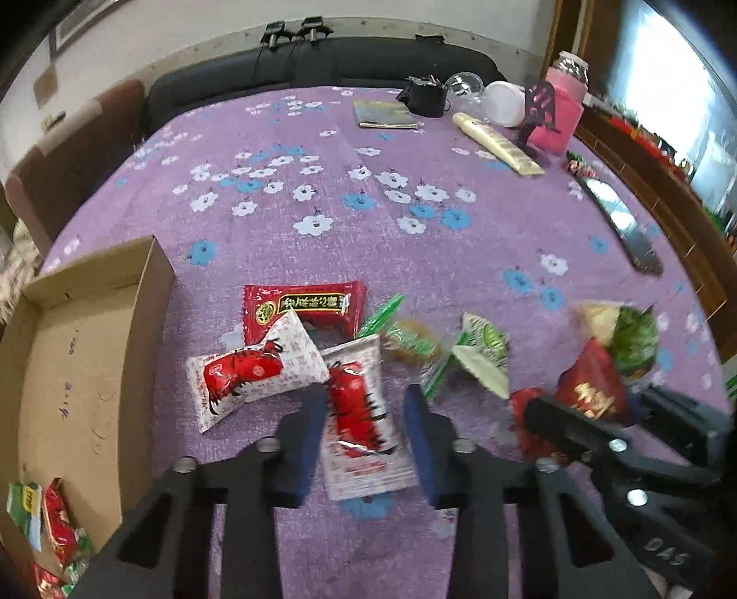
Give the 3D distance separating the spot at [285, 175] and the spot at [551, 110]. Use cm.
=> Approximately 35.8 centimetres.
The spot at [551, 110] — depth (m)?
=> Approximately 0.239 metres.
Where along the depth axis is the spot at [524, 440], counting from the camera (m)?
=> Approximately 0.110 metres.
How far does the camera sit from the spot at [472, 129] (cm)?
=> Approximately 28.4 centimetres.
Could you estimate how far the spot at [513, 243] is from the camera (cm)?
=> Approximately 19.1 centimetres.
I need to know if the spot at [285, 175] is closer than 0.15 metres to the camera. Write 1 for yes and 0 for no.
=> 0
